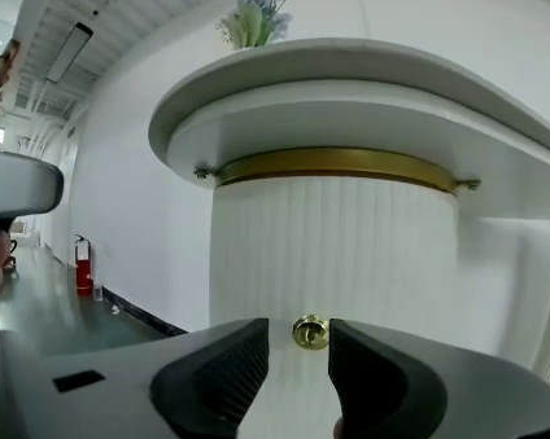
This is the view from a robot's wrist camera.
Prompt: What distance separates pixel (188, 184) from the camera, in m? A rough figure will do.
Response: 0.93 meters.

Prompt: What distance separates pixel (203, 285) from the camera, in m? A rough figure will do.
Response: 0.86 meters.

Prompt: What distance separates pixel (455, 106) from the camera, in m? A rough figure will do.
Response: 0.08 meters.

Prompt: What distance separates pixel (140, 282) from the camera, in m? A rough figure will do.
Response: 1.05 meters.

Prompt: What distance separates pixel (127, 170) from the camera, in m? A rough figure will do.
Response: 1.18 meters.

Prompt: What distance separates pixel (155, 161) from the camera, in m? A rough figure will do.
Response: 1.06 meters.

